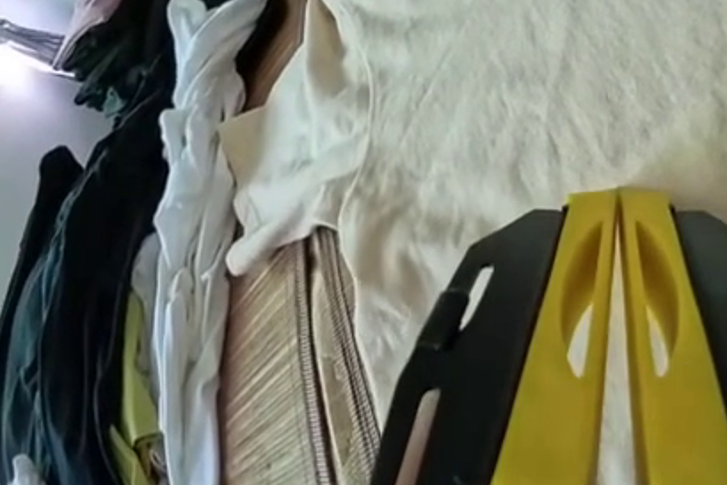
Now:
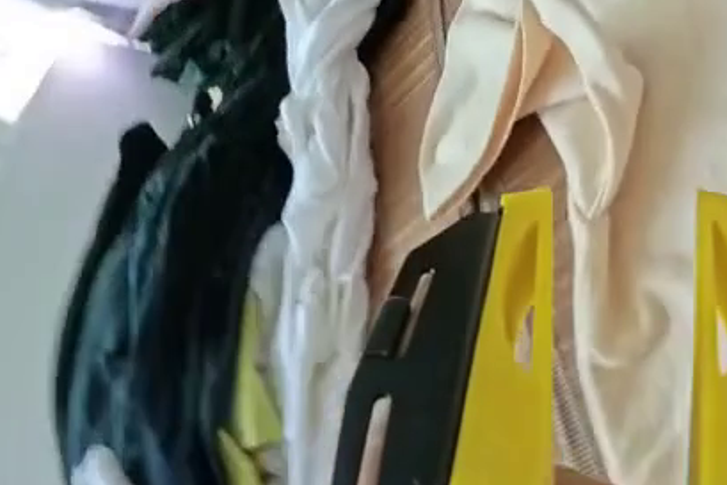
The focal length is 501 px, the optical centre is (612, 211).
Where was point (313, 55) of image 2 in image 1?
[191, 69]
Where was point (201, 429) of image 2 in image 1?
[95, 428]
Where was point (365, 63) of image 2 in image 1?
[242, 74]
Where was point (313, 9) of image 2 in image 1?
[196, 25]
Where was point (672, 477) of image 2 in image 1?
hidden
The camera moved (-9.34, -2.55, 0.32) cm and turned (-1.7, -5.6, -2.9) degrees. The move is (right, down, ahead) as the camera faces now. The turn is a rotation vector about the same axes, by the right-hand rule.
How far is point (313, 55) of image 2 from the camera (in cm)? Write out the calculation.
Same point in image 1: (191, 69)
Lens distortion: too large to triangulate
Depth: about 44.9 cm
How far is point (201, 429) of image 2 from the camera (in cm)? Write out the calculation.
Same point in image 1: (95, 428)
Lens distortion: too large to triangulate
Depth: about 32.6 cm
